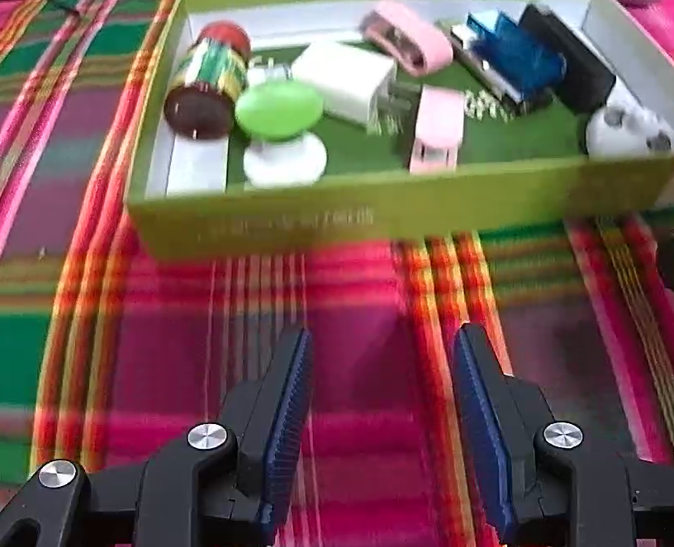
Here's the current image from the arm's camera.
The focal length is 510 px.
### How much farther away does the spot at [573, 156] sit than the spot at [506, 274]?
0.029 m.

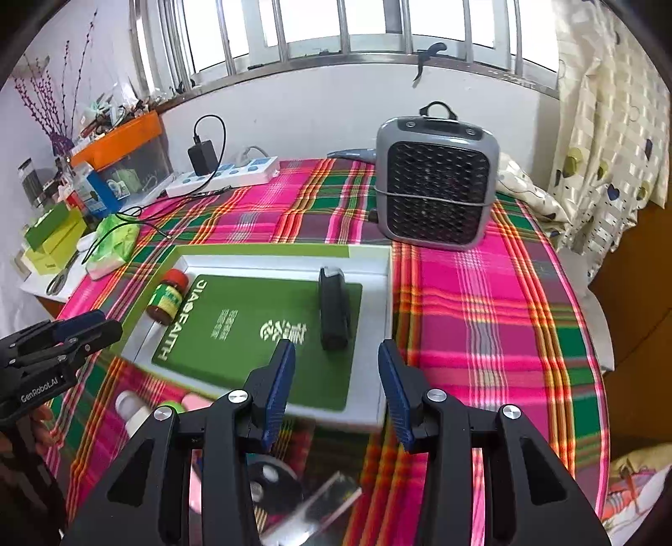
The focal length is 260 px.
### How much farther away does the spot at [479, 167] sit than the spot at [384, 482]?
0.055 m.

